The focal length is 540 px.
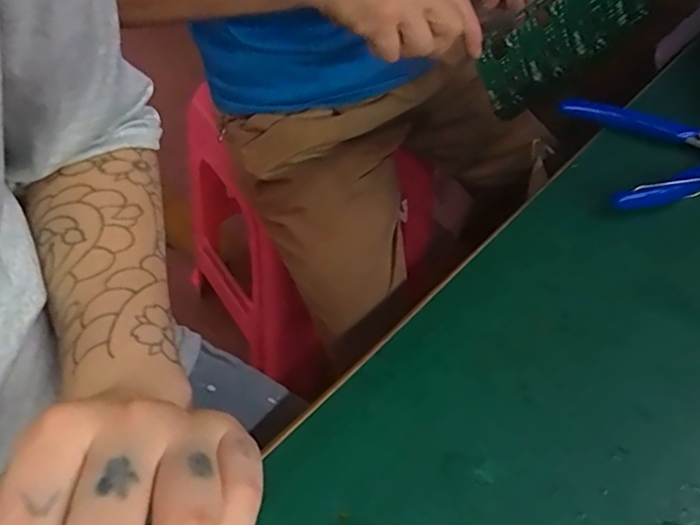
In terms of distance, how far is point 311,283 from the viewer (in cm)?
59.7

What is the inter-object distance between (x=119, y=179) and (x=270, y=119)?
31.9 cm

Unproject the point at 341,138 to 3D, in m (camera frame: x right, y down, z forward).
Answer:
(-0.009, -0.142, 0.616)

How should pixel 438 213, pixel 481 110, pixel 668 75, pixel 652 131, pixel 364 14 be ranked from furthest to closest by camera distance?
pixel 438 213 → pixel 481 110 → pixel 668 75 → pixel 364 14 → pixel 652 131

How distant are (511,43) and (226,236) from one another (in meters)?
0.754

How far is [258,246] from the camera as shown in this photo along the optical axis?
2.673ft

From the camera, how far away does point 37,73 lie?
0.232m

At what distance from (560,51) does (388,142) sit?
0.201 meters

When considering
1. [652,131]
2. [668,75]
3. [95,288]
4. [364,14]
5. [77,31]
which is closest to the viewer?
[77,31]

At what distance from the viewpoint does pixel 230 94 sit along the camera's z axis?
2.139 ft

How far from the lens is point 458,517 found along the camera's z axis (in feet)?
0.623

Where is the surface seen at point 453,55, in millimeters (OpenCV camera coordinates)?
(126, -254, 655)

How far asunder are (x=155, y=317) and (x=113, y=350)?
0.030 meters

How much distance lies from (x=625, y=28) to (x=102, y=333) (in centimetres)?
55.8

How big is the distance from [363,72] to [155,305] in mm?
408

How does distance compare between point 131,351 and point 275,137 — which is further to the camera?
point 275,137

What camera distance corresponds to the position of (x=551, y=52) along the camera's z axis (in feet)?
1.740

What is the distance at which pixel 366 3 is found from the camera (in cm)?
40.8

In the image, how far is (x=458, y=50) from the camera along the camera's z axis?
64.8 centimetres

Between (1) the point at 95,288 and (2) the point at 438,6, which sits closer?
(1) the point at 95,288

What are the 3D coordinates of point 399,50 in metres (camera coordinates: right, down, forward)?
(0.039, -0.169, 0.428)

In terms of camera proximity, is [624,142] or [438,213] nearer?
[624,142]

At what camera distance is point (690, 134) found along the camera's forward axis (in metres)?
0.335
